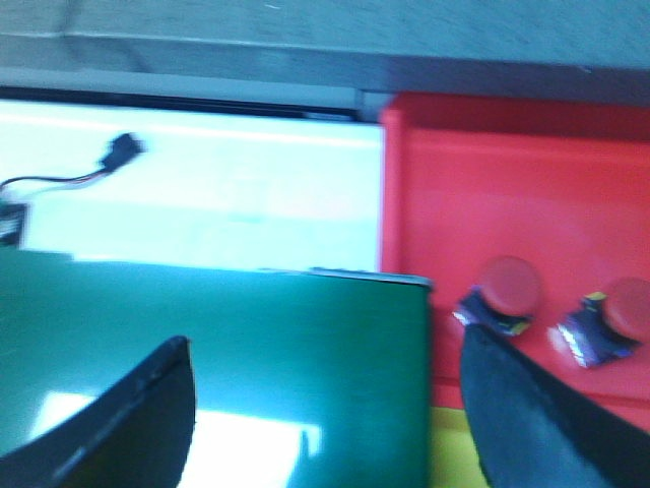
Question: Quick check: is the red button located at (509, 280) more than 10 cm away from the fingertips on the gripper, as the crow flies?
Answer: yep

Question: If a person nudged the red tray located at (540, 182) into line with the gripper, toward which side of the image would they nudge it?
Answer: left

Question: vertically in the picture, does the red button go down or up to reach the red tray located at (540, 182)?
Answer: up

